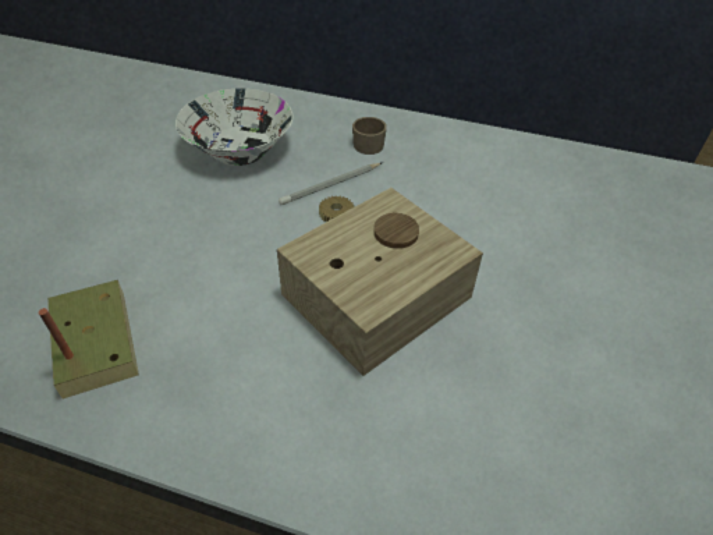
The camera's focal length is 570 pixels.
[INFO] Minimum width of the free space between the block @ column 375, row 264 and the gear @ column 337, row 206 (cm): 4 cm
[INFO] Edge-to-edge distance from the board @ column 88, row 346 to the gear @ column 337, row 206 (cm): 20 cm
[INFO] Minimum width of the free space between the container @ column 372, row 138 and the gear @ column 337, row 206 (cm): 9 cm
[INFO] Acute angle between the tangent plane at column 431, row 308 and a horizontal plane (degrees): 90 degrees
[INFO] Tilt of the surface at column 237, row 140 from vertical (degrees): 90 degrees
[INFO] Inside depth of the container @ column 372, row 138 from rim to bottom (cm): 2 cm
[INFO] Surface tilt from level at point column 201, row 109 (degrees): 52 degrees
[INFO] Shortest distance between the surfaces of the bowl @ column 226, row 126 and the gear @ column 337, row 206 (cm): 8 cm
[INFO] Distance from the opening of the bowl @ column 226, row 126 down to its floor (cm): 3 cm
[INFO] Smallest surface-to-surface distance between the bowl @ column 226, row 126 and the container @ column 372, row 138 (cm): 7 cm
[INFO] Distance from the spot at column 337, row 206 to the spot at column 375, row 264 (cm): 14 cm
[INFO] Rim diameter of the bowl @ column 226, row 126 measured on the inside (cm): 12 cm
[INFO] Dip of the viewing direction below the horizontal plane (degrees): 46 degrees
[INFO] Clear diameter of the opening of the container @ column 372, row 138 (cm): 3 cm
